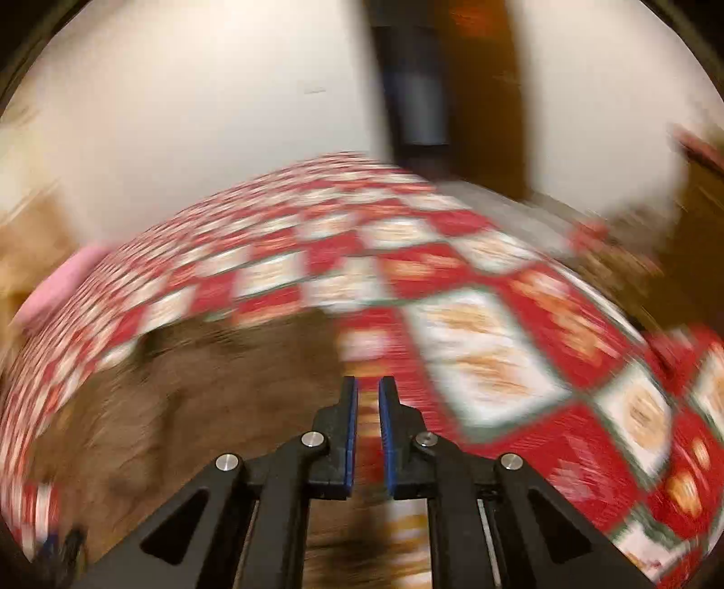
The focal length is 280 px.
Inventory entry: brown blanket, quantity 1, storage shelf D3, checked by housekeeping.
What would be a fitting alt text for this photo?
A blurry wrist-camera view shows a black gripper above a bed with a patterned cover and a brown cloth on it.
Say which is nearer to the lens: the spot at (561, 146) or the point located at (204, 399).
Between the spot at (561, 146) and the point located at (204, 399), the one more in the foreground is the point located at (204, 399).
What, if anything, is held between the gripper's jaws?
Nothing that can be seen
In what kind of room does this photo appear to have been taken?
A bedroom
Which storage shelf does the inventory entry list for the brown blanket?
The entry lists storage shelf D3.
